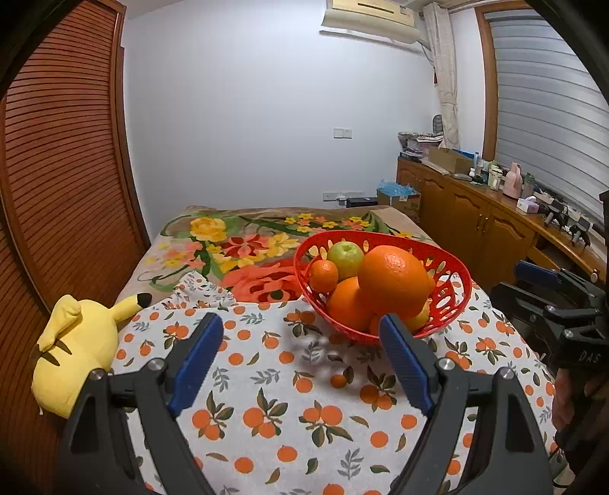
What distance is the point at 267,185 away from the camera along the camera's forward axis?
2.060 metres

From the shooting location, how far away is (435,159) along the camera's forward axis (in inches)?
60.42

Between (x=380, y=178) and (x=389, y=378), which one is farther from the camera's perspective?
(x=380, y=178)

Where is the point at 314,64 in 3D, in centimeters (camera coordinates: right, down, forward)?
(11.0, -160.2, 150.7)

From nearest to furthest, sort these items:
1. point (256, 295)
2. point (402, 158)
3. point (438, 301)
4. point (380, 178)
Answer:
1. point (438, 301)
2. point (256, 295)
3. point (402, 158)
4. point (380, 178)

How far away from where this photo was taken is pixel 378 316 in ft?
0.857

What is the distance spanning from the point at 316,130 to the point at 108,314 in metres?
1.972

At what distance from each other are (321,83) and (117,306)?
6.808ft

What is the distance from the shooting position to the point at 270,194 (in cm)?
211.2

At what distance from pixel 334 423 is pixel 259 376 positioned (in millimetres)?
113

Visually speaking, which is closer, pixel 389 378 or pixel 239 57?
pixel 389 378

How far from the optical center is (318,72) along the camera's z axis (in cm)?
155.0

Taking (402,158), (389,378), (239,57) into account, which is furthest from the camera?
(402,158)

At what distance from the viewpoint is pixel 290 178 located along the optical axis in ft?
6.763

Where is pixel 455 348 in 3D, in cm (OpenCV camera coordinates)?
(23.1, 14.4, 27.4)

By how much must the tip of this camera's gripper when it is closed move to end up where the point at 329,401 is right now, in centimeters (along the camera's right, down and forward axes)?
(3.3, 14.0, 10.4)

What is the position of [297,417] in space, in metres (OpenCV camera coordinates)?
(-0.005, 0.187, 0.217)

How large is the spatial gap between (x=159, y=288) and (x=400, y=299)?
31.24 inches

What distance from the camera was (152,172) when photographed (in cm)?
176.1

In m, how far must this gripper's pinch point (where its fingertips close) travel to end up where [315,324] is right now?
0.226

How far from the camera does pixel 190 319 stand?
1.135 feet

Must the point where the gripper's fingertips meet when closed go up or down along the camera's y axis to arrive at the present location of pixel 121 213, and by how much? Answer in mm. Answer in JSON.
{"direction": "up", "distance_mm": 225}

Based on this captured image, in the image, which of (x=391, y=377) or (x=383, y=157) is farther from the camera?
(x=383, y=157)

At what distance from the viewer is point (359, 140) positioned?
1.942m

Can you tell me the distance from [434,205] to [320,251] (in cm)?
166.8

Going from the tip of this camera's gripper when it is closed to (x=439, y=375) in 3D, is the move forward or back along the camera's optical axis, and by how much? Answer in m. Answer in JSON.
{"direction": "back", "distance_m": 0.063}

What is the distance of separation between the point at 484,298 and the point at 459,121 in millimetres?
2020
